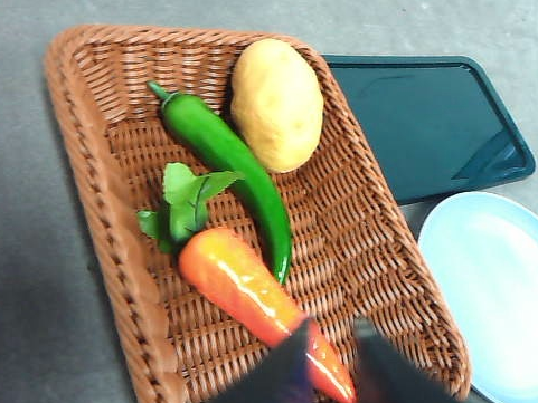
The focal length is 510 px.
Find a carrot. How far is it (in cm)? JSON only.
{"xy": [248, 286], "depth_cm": 29.5}
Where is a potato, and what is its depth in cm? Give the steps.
Location: (277, 101)
Opposite edges: (247, 47), (308, 159)
Size in the image = √((308 − 247)² + (159 − 47)²) = 128 px
True size ≈ 8.6 cm
Depth = focal length × true size / size in the image = 510 × 8.6 / 128 = 34.3 cm
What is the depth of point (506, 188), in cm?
52.6
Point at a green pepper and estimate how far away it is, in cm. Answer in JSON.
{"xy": [261, 198], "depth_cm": 33.8}
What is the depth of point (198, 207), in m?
0.293
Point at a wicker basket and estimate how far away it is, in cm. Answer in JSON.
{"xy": [92, 163], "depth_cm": 26.9}
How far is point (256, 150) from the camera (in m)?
0.351
